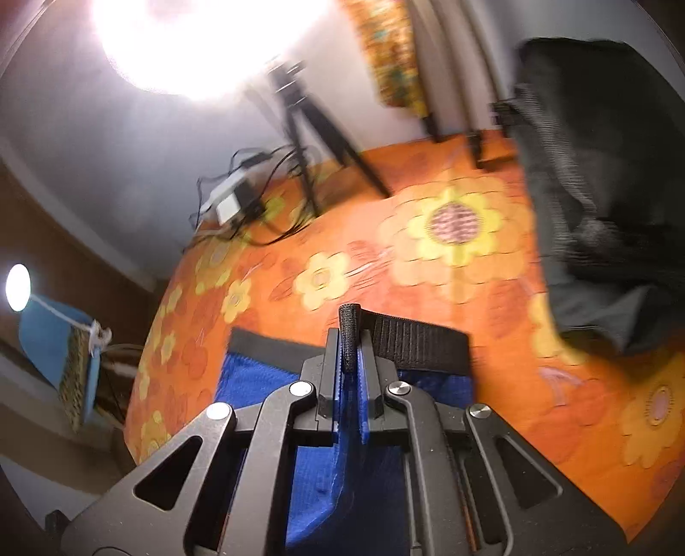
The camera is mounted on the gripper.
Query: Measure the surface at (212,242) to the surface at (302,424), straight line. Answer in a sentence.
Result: The surface at (212,242) and the surface at (302,424) are 52.5 cm apart.
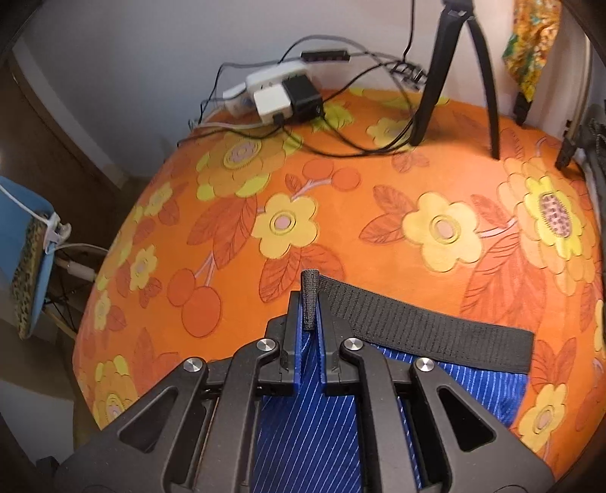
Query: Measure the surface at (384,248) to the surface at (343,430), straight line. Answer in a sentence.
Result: The surface at (384,248) and the surface at (343,430) are 14.1 cm apart.
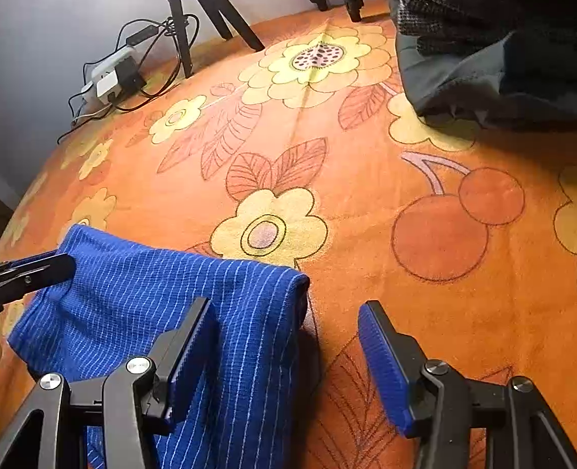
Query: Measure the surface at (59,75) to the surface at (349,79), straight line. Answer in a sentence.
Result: The surface at (59,75) and the surface at (349,79) are 73.6 cm apart.
